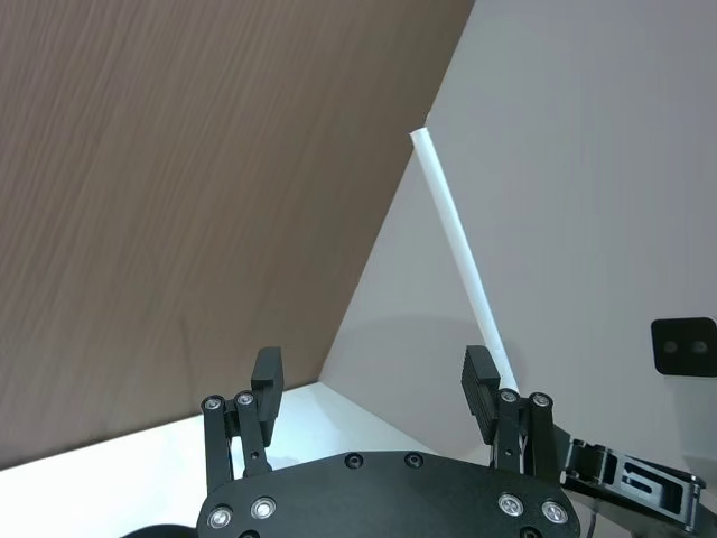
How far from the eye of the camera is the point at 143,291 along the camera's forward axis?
0.427m

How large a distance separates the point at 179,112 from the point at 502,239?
21.59 inches

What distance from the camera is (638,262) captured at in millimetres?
652

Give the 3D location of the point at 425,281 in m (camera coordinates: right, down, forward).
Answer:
(0.122, 0.019, 0.797)

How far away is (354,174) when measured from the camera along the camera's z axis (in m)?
0.677

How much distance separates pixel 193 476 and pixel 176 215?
10.72 inches

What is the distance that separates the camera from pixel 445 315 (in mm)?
780

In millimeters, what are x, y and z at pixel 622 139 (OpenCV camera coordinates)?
(407, -202, 670)

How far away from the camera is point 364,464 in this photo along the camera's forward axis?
5.37 inches

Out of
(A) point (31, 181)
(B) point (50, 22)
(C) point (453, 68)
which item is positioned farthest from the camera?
(C) point (453, 68)

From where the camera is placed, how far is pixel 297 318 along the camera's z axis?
2.325ft

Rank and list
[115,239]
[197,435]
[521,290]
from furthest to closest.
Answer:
[521,290], [197,435], [115,239]

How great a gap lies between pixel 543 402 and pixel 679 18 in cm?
76.2

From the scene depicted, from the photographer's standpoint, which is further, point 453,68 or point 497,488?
point 453,68

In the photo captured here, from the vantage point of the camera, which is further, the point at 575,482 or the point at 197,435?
the point at 197,435

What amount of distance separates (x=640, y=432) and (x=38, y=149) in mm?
786

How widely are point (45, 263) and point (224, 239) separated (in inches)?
7.32

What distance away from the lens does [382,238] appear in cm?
83.4

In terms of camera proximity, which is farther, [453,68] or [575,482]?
[453,68]

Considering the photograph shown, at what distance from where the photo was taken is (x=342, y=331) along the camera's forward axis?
2.809 ft

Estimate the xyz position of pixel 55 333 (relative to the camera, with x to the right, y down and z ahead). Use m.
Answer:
(-0.252, 0.052, 0.365)

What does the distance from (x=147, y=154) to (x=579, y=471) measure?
1.250 feet

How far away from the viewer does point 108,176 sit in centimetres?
35.0
